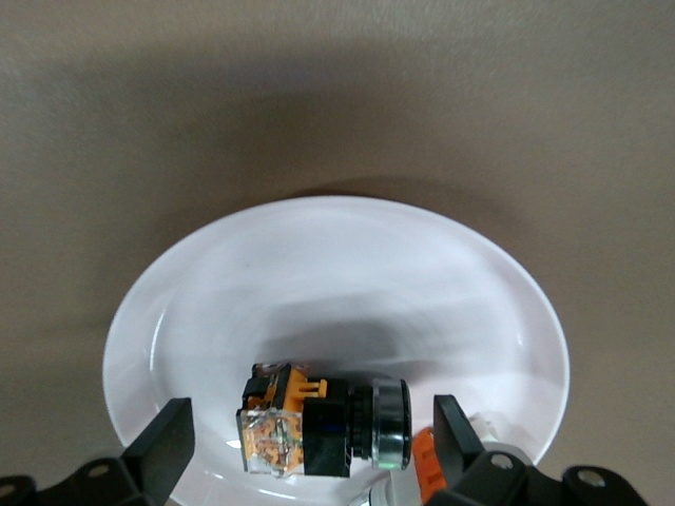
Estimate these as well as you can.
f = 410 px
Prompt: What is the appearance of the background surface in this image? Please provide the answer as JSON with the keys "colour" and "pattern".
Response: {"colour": "greyish brown", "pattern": "plain"}

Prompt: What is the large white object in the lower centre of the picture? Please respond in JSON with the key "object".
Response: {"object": "plate"}

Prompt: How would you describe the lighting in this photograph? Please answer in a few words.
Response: Dim, with soft shadows.

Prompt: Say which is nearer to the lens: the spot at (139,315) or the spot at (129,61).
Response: The spot at (129,61).

